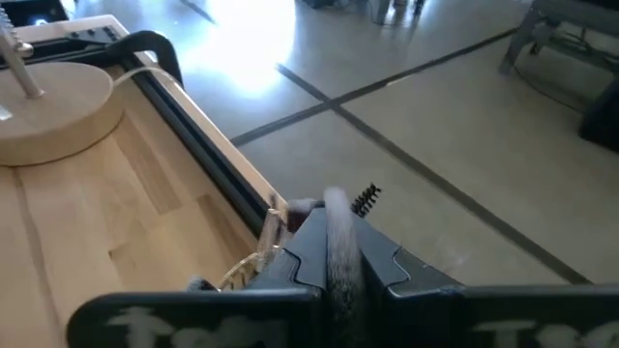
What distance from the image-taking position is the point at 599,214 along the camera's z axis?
56.70 inches

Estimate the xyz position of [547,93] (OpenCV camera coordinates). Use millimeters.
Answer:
(1702, -551, 2201)

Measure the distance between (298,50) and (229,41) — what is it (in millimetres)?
539

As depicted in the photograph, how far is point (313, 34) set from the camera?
2614 millimetres

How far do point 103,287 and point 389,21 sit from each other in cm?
324.8

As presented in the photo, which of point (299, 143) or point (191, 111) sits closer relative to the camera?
point (191, 111)

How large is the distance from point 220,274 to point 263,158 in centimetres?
133.8

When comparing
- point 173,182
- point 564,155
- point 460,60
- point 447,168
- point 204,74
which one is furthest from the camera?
point 460,60

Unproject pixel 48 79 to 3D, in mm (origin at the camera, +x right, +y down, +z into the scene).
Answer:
(-273, -96, 327)

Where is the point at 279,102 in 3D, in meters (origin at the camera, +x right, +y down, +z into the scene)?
(-0.173, -0.409, 1.886)

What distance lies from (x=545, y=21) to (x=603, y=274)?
6.044 ft

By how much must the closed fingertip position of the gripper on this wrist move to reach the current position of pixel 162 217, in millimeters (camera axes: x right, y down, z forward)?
(-131, 20, 151)

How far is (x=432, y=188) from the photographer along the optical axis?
1.49 metres

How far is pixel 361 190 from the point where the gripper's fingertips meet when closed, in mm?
1362

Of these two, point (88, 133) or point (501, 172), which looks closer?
point (88, 133)

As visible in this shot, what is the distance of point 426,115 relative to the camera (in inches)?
74.85

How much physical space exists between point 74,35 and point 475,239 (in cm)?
142.3

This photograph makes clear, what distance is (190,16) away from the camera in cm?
268.9

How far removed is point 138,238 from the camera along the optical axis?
0.24 meters

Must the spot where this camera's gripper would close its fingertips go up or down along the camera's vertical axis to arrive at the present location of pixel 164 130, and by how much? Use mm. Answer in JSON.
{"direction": "up", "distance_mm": 62}

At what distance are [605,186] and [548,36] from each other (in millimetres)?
1248

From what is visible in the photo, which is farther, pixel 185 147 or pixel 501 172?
pixel 501 172

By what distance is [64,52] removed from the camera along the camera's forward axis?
0.41 metres

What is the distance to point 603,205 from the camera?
1481 mm

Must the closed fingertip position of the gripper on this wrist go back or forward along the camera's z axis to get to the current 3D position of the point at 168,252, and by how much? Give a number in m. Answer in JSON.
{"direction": "forward", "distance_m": 0.130}

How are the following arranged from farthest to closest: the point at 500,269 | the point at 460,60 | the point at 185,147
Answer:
the point at 460,60 > the point at 500,269 > the point at 185,147

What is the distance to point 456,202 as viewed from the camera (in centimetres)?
143.4
